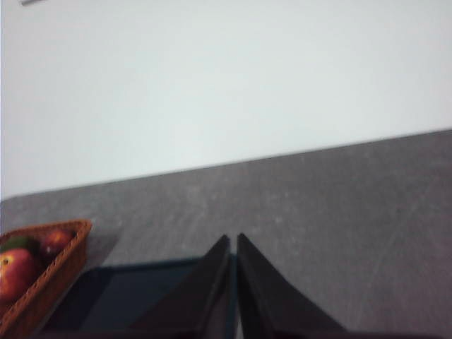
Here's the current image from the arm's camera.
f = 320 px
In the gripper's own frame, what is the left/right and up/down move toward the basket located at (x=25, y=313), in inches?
Left by 11 inches, down by 10 inches
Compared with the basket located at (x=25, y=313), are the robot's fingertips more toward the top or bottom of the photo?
Top
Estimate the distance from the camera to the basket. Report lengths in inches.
16 inches
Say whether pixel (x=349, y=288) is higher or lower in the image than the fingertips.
Lower
